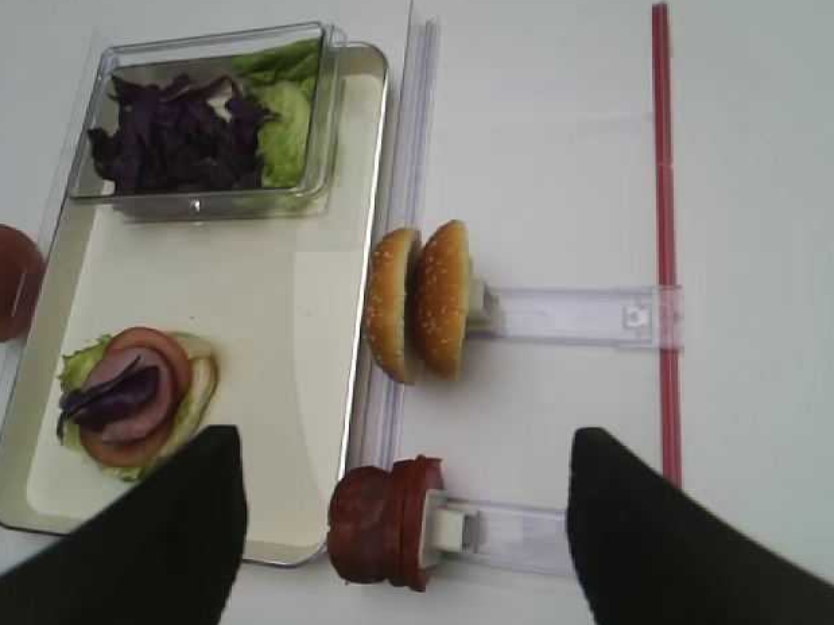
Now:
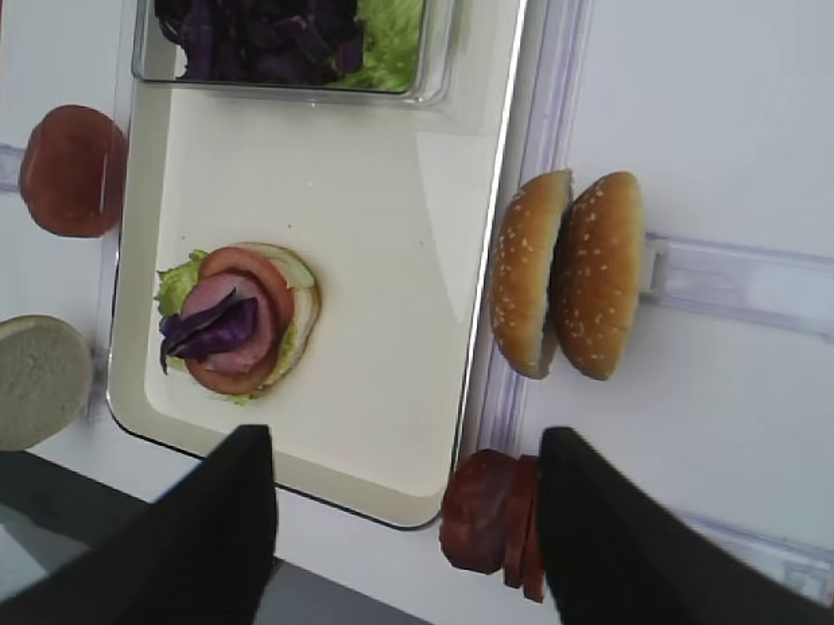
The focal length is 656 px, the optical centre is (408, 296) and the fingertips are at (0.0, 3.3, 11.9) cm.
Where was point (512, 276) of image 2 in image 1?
[378, 278]
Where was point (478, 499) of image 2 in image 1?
[361, 500]
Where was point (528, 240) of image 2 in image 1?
[389, 252]
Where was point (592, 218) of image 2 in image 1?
[434, 244]
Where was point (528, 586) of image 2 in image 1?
[409, 569]
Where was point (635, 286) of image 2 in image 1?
[466, 280]
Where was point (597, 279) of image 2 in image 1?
[441, 281]
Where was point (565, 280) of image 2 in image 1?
[419, 295]
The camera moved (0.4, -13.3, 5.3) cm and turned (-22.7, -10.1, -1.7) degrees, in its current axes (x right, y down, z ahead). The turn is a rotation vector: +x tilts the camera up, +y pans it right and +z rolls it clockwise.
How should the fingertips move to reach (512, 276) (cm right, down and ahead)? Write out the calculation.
Same point in image 1: (378, 278)
Lens distortion: small
Corrected for the turn = (378, 278) rotated by (22.7, 10.1, 1.7) degrees = (503, -1)
Shift in y = -1 − 276 = -277 px
Pixels from centre = -1 − 296 = -297 px
Depth = (focal length × move down − pixels from centre × move ahead) / shift = (656 × (-13.3) − (-297) × 5.3) / (-277) = (-8724.8 − (-1574.1)) / (-277) = -7150.7 / (-277) = 25.8 cm
Right of the camera = (x − centre x) × depth / focal length = (512 − 408) × 25.8 / 656 = 4.1 cm
Down from the camera = (y − centre y) × depth / focal length = (276 − 296) × 25.8 / 656 = -0.8 cm
Offset = (right, down, depth) − fingertips = (4.1, -0.8, 25.8) − (0.0, 3.3, 11.9) = (4.1, -4.1, 13.9) cm
Between the fingers? no
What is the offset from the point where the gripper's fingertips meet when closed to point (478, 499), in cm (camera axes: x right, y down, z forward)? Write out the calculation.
Same point in image 1: (361, 500)
Lens distortion: small
Corrected for the turn = (361, 500) rotated by (22.7, 10.1, 1.7) degrees = (476, 234)
Shift in y = 234 − 499 = -265 px
Pixels from centre = 234 − 296 = -62 px
Depth = (focal length × move down − pixels from centre × move ahead) / shift = (656 × (-13.3) − (-62) × 5.3) / (-265) = (-8724.8 − (-328.6)) / (-265) = -8396.2 / (-265) = 31.7 cm
Right of the camera = (x − centre x) × depth / focal length = (478 − 408) × 31.7 / 656 = 3.4 cm
Down from the camera = (y − centre y) × depth / focal length = (499 − 296) × 31.7 / 656 = 9.8 cm
Offset = (right, down, depth) − fingertips = (3.4, 9.8, 31.7) − (0.0, 3.3, 11.9) = (3.4, 6.5, 19.8) cm
Between the fingers? no
